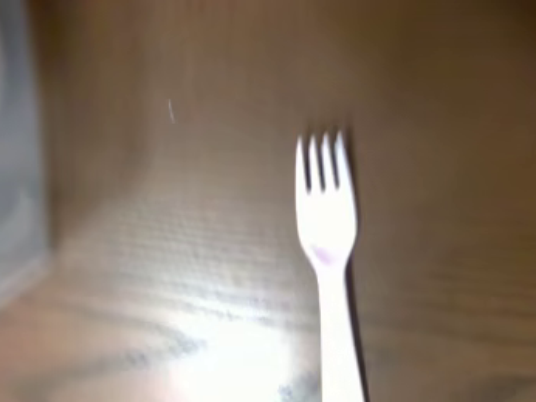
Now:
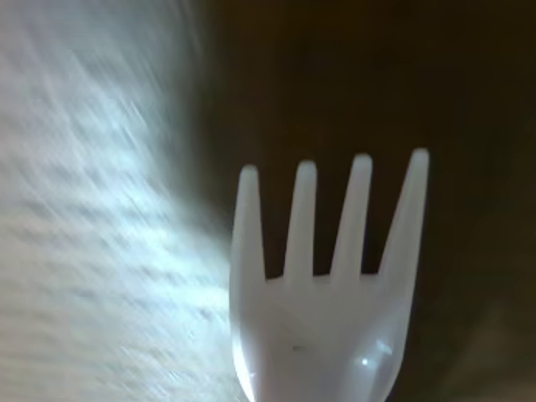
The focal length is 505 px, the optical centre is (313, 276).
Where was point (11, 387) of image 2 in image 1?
[211, 247]
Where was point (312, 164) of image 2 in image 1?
[327, 133]
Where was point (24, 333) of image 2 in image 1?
[224, 214]
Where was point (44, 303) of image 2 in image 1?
[235, 197]
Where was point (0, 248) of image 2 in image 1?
[226, 173]
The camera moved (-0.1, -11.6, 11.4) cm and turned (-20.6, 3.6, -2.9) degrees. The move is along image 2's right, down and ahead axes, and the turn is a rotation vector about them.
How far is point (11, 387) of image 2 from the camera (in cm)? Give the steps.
In image 1: (211, 247)
Lens distortion: small
Without the rotation = (211, 247) rotated by (20.6, -3.6, 2.9) degrees = (173, 43)
Shift in y = 43 - 387 = -344 px
Pixels from centre = 43 - 276 = -233 px
Depth = (focal length * move down - pixels from centre * move ahead) / shift = (505 * (-11.6) - (-233) * 11.4) / (-344) = (-5858 - (-2656.2)) / (-344) = -3201.8 / (-344) = 9.3 cm
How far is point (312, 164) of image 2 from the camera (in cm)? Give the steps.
In image 1: (327, 133)
Lens distortion: small
Without the rotation = (327, 133) rotated by (20.6, -3.6, 2.9) degrees = (308, -96)
Shift in y = -96 - 164 = -260 px
Pixels from centre = -96 - 276 = -372 px
Depth = (focal length * move down - pixels from centre * move ahead) / shift = (505 * (-11.6) - (-372) * 11.4) / (-260) = (-5858 - (-4240.8)) / (-260) = -1617.2 / (-260) = 6.2 cm
